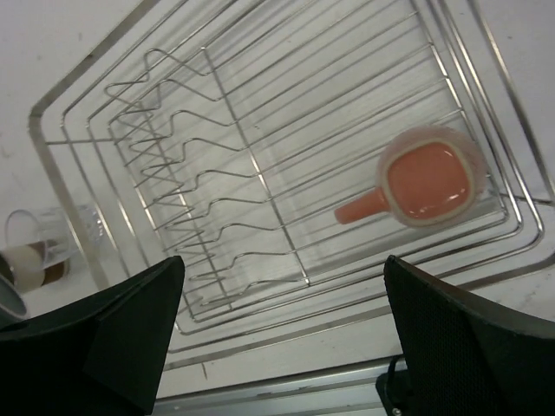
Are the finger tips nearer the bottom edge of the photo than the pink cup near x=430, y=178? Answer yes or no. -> Yes
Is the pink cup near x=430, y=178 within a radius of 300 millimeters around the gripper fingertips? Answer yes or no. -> Yes
